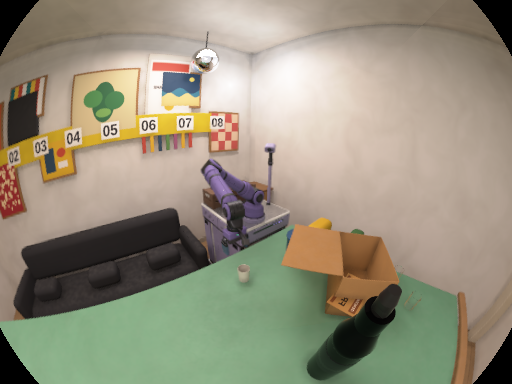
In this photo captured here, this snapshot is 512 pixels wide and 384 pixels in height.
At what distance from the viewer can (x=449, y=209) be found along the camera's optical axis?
868 mm

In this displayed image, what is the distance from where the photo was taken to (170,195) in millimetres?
2095

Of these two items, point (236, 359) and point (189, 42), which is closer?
point (236, 359)

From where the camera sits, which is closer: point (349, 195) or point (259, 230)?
point (259, 230)

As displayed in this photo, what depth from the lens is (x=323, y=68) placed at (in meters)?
1.532

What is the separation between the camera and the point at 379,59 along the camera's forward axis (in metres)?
1.046

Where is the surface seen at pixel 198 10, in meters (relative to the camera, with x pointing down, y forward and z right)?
(-1.810, 0.990, -0.574)

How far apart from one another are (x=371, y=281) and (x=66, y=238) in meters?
2.472

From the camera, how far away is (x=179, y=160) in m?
2.060

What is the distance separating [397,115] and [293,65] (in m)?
1.404

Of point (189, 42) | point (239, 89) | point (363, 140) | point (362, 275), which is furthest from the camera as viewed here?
point (239, 89)

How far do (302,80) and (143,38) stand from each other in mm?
2049

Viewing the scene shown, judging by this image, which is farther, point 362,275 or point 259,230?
point 259,230

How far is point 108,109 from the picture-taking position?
124.4 cm

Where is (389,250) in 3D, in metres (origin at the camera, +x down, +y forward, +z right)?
(0.623, 1.408, 1.423)

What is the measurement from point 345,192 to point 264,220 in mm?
990

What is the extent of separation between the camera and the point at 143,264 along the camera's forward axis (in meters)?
1.489

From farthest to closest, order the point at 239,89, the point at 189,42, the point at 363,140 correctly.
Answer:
1. the point at 239,89
2. the point at 189,42
3. the point at 363,140

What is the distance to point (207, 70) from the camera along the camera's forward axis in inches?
63.07

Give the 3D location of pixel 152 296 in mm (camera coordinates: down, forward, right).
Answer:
(568, 713, -562)

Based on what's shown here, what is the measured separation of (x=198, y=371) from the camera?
389mm

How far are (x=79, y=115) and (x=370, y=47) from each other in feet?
10.079

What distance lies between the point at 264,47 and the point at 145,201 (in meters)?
2.708
